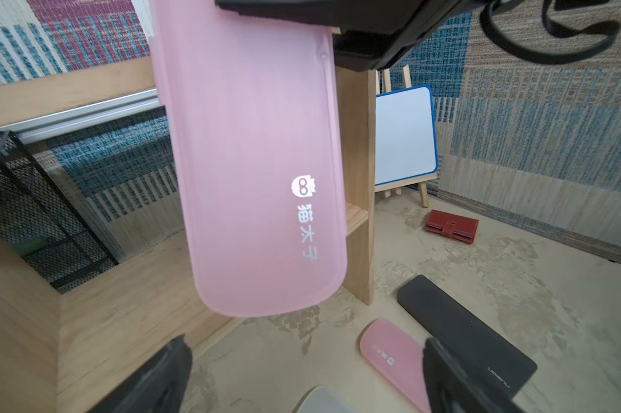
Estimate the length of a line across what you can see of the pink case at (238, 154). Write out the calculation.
Actual size: about 7.6 cm
Edge pixels: (174, 160), (339, 147)
Size in the image = sqrt((339 - 174)^2 + (160 - 147)^2) = 166 px
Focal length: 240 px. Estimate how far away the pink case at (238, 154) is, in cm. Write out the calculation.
Depth = focal length * actual size / size in the image = 240 * 7.6 / 166 = 11.0 cm
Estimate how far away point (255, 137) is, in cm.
10.9
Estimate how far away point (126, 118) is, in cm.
45.9
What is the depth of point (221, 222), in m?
0.112
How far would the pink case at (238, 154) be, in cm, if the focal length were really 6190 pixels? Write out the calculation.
Depth = focal length * actual size / size in the image = 6190 * 7.6 / 166 = 283.4 cm
